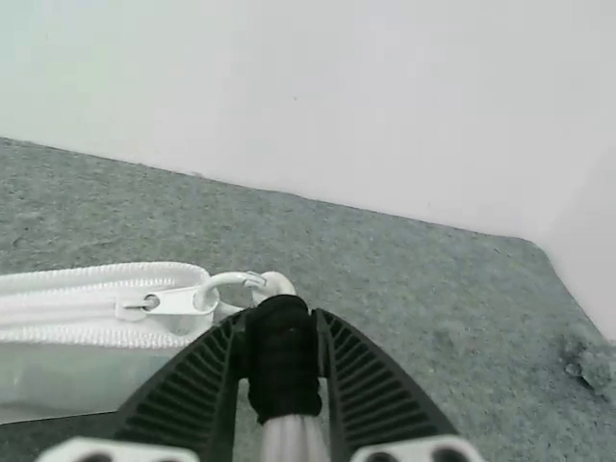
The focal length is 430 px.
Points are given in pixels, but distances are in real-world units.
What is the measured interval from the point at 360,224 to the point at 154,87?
0.972ft

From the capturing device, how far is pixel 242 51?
0.473 meters

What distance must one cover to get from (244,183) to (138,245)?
0.180 metres

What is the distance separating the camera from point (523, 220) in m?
0.648

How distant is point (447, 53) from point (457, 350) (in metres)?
0.323

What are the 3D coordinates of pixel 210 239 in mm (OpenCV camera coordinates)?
(-116, 8, 470)

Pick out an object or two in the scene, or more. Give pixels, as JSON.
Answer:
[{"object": "pouch", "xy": [87, 308]}]

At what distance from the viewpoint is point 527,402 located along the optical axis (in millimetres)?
413

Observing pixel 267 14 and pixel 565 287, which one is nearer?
pixel 267 14

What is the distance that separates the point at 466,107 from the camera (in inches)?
20.81

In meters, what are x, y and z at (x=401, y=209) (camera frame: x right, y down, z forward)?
(0.121, -0.032, 0.618)

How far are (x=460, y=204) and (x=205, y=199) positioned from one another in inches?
13.94

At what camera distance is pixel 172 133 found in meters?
0.522

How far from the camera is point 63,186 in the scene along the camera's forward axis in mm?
470

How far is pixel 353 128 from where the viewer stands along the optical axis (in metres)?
0.536

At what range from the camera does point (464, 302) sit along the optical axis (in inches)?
19.93

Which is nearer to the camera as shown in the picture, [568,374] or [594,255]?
[568,374]
